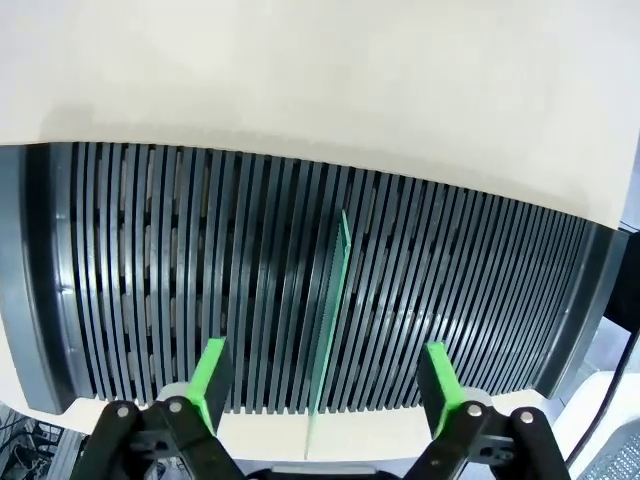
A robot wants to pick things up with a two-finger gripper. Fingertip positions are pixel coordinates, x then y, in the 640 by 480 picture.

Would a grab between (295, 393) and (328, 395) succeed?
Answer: No

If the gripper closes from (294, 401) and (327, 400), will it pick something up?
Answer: No

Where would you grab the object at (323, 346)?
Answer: [[305, 324], [342, 325]]

